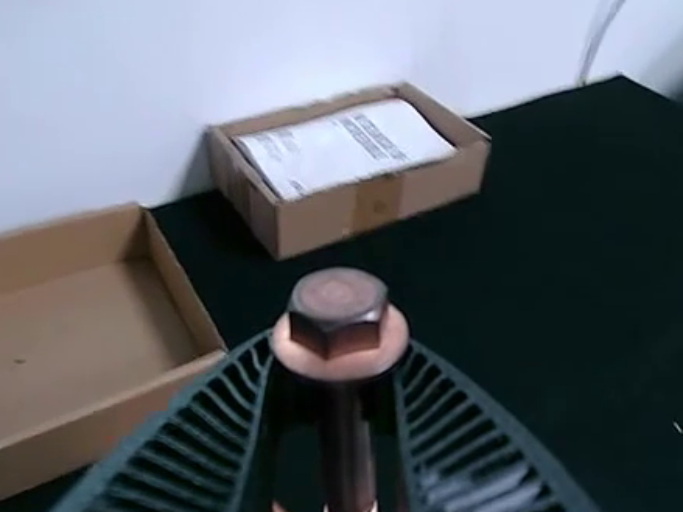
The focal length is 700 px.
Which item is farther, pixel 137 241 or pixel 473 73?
pixel 473 73

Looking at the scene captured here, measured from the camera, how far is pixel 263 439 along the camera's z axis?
10.5cm

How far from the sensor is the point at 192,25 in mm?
469

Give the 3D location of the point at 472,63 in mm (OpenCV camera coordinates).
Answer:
(118, -175, 625)

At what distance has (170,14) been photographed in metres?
0.457

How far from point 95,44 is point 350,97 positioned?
0.204 meters

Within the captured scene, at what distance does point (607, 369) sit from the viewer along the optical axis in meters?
0.423

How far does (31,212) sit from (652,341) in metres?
0.417

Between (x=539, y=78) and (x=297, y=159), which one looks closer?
(x=297, y=159)

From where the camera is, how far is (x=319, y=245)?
0.496m

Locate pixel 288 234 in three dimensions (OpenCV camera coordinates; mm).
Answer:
(-35, -15, 472)

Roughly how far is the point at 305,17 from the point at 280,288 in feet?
0.655

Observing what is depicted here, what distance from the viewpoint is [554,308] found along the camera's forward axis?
18.18 inches

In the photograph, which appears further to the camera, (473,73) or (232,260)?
(473,73)

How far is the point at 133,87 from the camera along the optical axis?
473 millimetres

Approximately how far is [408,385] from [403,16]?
0.494 m

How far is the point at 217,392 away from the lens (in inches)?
4.35

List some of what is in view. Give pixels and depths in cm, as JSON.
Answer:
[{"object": "copper hex-head bolt", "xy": [344, 469], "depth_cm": 12.8}]
